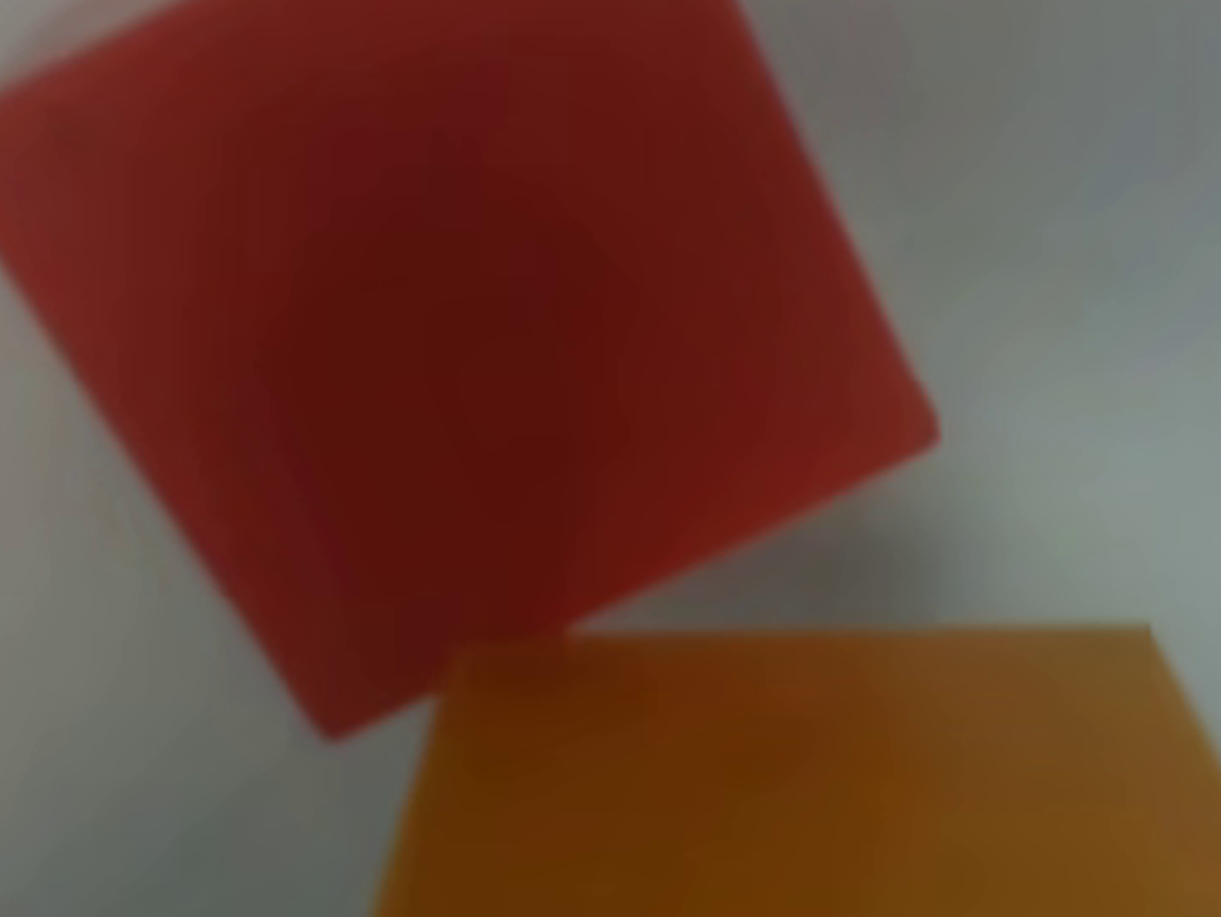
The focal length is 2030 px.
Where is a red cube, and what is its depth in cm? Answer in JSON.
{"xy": [436, 274], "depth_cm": 11.4}
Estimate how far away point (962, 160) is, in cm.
15.1
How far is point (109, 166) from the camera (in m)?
0.11
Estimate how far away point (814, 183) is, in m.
0.12
